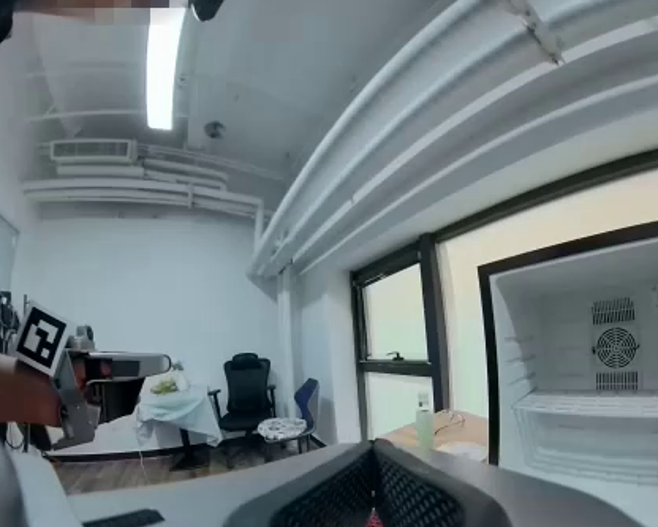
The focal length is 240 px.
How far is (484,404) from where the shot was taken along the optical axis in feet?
3.203

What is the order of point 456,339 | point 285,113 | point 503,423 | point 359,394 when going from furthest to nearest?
point 285,113
point 359,394
point 456,339
point 503,423

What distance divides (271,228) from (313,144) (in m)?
1.035

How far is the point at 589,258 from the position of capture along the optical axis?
22.1cm

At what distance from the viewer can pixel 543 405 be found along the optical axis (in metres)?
0.249

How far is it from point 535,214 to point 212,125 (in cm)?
242.4

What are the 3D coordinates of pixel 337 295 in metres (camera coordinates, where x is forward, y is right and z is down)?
(2.148, 0.074, 0.280)

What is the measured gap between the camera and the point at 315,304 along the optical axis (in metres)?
2.279

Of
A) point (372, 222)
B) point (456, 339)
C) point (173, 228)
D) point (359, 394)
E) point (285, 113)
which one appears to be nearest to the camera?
point (456, 339)

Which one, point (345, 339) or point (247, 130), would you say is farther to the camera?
point (247, 130)

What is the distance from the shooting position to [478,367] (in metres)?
1.074

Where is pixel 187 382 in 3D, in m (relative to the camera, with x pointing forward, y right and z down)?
(2.032, -1.422, 1.057)

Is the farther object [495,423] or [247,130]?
[247,130]

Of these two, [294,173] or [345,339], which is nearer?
[345,339]

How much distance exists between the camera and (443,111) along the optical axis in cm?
87.3

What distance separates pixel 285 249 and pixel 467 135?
1.675 meters

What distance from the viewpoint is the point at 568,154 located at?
0.679 metres

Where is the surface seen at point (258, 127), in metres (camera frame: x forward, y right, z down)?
(2.255, -0.686, -1.298)

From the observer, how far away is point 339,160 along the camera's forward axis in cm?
120.4

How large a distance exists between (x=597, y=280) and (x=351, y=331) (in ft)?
6.292

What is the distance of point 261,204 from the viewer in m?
2.727

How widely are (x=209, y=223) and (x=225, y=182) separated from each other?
495 mm

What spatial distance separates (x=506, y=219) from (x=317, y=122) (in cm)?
188.4
